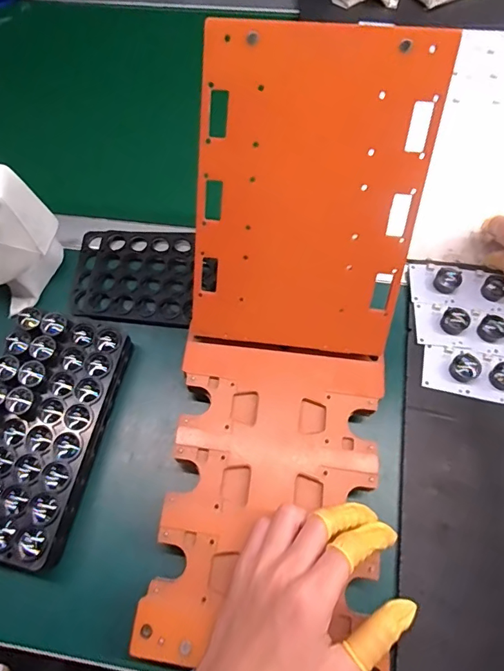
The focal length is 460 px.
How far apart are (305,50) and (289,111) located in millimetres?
38

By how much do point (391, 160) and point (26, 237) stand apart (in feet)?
1.024

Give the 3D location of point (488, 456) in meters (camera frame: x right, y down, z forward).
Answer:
(0.195, 0.099, 0.409)

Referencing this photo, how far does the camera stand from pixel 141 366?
0.430m

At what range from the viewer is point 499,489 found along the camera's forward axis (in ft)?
1.317

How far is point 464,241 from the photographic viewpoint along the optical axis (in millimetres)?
490

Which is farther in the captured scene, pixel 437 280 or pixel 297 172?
pixel 437 280

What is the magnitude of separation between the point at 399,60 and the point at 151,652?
1.382 ft

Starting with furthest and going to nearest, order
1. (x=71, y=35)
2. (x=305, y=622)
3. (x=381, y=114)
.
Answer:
1. (x=71, y=35)
2. (x=381, y=114)
3. (x=305, y=622)

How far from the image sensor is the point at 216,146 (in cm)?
31.9

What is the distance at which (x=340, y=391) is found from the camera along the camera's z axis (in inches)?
15.44

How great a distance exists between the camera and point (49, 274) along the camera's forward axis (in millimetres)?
444

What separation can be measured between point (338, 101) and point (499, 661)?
409 mm

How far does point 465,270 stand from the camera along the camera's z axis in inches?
18.58

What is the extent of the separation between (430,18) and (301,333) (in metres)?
0.553

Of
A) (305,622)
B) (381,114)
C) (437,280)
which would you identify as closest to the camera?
(305,622)

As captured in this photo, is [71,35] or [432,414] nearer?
[432,414]

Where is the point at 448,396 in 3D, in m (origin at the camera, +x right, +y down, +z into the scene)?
(0.170, 0.052, 0.423)

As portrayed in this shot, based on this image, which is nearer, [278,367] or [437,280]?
[278,367]

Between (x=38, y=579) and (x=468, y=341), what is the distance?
0.418 meters

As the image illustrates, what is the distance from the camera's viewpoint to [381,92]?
303 millimetres

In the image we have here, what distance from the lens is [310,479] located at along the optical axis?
14.40 inches

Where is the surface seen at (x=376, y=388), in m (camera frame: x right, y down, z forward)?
(0.101, 0.043, 0.393)
